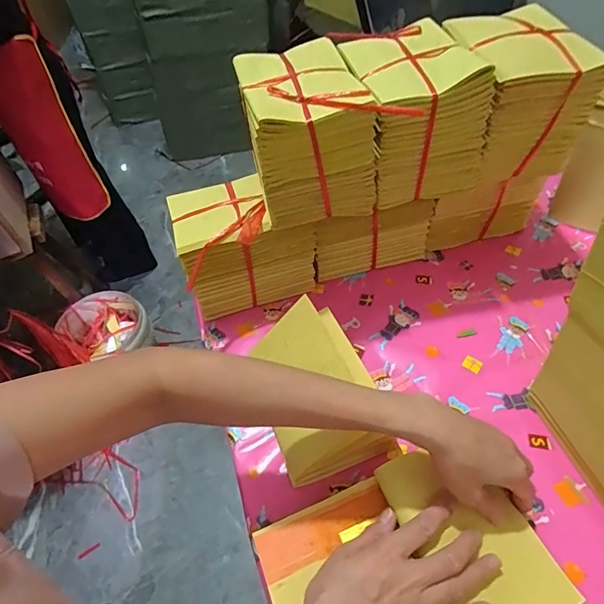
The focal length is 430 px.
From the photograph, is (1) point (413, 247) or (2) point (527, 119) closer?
(2) point (527, 119)

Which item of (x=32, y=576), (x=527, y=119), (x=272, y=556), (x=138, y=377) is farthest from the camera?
(x=527, y=119)

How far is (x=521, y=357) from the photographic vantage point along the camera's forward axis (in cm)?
52.4

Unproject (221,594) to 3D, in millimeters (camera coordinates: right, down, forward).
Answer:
(-190, 693, 1023)

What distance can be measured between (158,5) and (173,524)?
1731 mm

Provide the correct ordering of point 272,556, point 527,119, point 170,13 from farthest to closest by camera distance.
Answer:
point 170,13 → point 527,119 → point 272,556

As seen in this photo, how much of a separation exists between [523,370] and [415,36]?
0.406m

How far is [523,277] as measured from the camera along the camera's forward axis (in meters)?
0.599

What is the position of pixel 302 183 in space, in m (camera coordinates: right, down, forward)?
(0.000, -0.123, 0.446)

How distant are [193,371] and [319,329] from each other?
19.3 cm

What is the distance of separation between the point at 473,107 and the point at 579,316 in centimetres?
22.5

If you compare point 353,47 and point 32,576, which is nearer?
point 32,576

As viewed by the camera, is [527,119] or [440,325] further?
[440,325]

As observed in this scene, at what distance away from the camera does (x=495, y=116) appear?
44.7 centimetres

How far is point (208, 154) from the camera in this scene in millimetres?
2108

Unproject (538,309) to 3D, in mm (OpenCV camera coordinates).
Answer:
(309, 10, 565)

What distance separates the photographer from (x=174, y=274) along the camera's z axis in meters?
1.675

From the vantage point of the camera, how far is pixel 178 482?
1176 millimetres

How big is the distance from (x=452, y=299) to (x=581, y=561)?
310 millimetres

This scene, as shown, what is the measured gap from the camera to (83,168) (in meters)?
1.317

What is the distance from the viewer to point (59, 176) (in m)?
1.277

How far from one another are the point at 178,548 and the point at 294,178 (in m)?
1.033

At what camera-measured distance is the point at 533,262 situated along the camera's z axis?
615 mm
